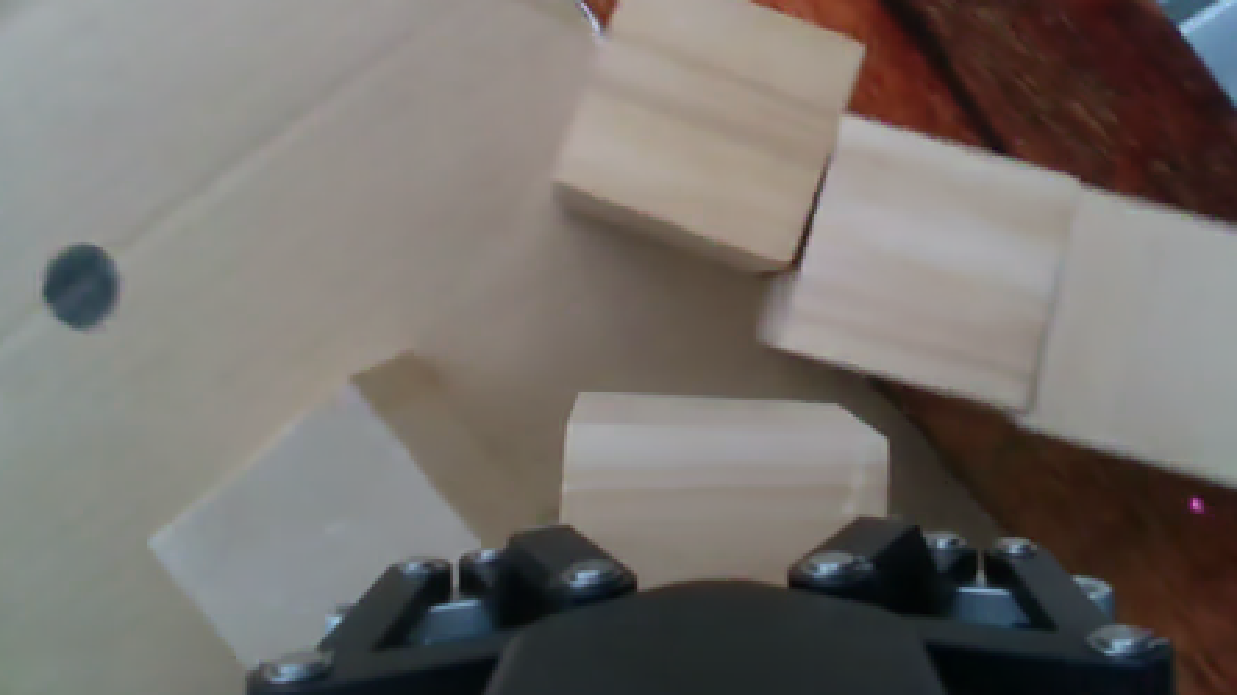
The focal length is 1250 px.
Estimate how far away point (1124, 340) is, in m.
0.301
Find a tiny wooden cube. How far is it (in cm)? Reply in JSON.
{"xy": [721, 82], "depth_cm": 29.7}
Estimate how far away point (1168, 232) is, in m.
0.302
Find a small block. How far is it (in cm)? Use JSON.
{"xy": [913, 301], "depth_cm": 29.7}
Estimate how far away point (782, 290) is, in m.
0.310
